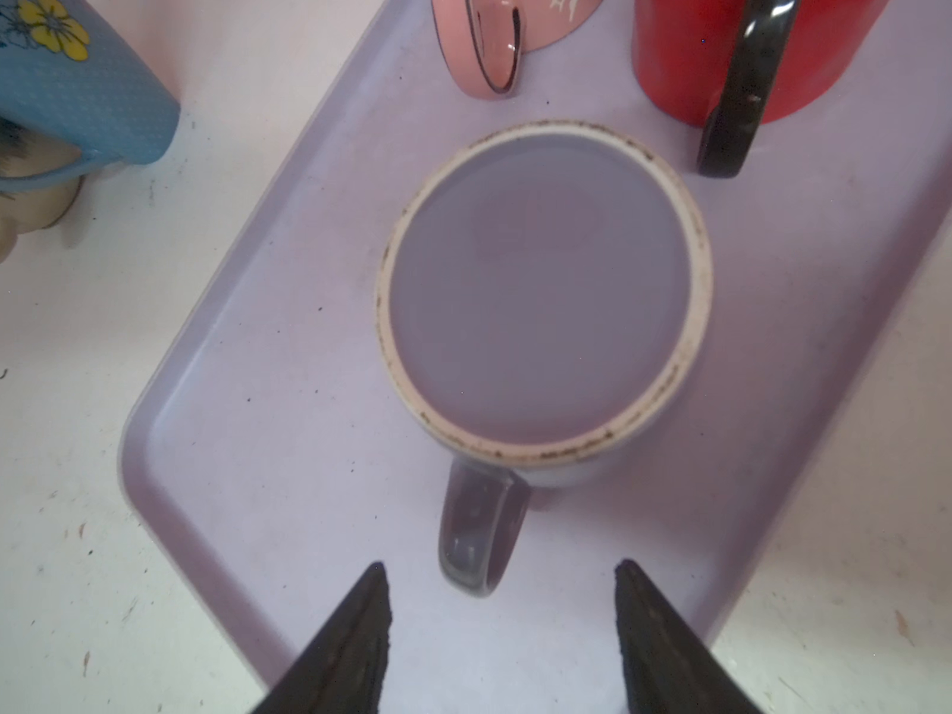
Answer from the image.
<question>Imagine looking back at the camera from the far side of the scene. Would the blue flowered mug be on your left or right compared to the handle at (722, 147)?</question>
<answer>Right</answer>
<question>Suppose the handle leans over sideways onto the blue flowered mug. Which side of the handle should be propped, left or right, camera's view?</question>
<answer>Left</answer>
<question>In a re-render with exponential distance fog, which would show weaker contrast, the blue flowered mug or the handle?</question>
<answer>The blue flowered mug</answer>
